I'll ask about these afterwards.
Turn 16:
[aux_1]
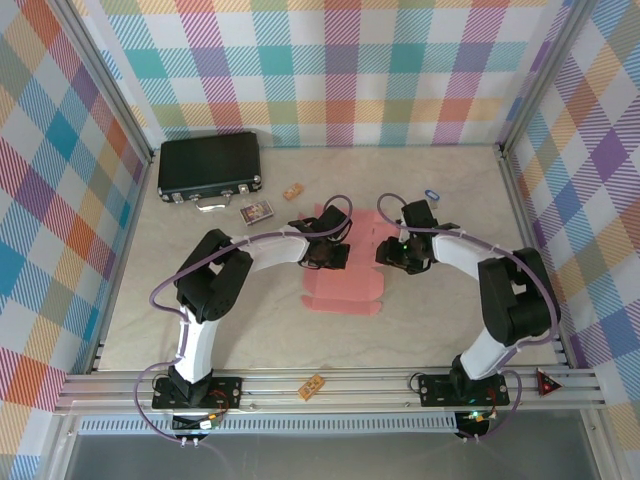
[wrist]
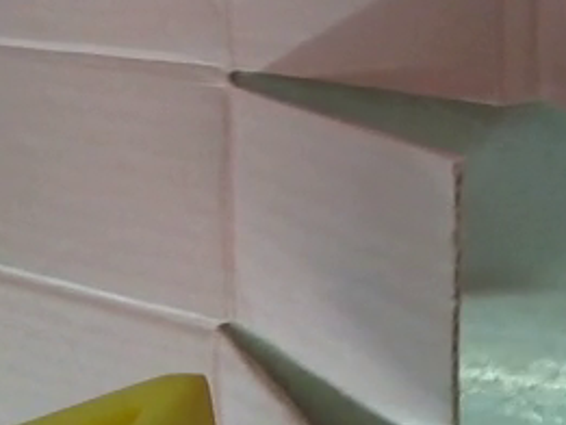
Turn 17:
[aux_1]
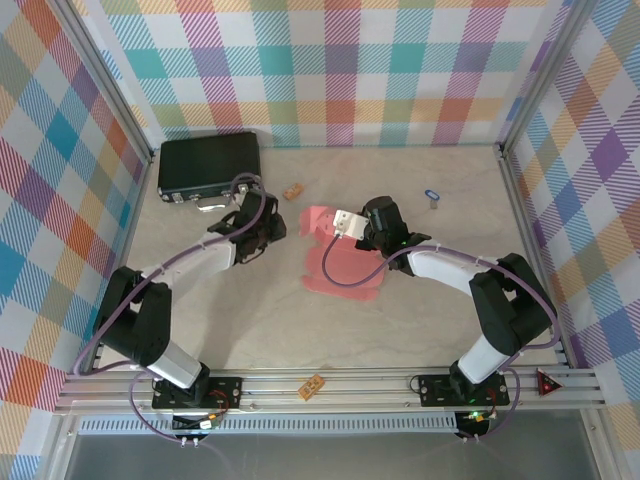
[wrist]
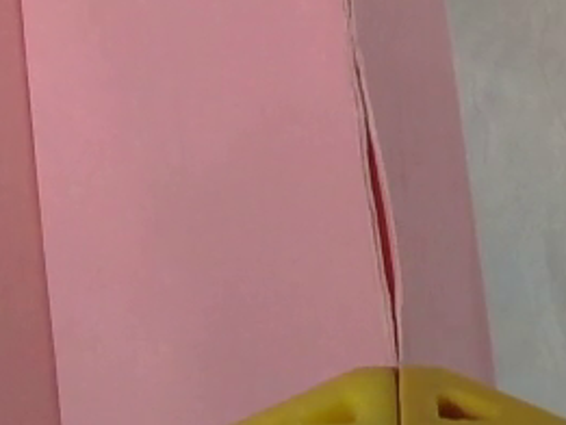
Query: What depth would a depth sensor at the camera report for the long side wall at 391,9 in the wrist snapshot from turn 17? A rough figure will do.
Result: About 11 centimeters.
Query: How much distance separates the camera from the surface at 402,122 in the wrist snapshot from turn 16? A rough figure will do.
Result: The camera is 11 centimeters from the surface at 402,122 in the wrist snapshot from turn 16.
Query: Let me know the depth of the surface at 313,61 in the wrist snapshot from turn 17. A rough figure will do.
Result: Its depth is about 15 centimeters.
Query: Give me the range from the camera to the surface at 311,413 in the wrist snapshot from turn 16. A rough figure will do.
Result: Maybe 13 centimeters.
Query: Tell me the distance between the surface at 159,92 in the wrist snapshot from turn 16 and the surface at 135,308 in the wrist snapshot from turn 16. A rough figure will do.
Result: 4 centimeters or so.
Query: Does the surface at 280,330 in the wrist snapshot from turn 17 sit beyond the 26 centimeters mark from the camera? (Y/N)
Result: N.
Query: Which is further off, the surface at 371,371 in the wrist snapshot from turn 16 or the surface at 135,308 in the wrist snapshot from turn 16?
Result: It's the surface at 135,308 in the wrist snapshot from turn 16.
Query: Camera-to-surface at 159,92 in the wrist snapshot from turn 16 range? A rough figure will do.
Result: Approximately 13 centimeters.
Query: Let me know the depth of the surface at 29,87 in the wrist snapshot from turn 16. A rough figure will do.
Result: I'd say 14 centimeters.
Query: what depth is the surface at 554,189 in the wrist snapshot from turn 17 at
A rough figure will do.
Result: That's 29 centimeters.
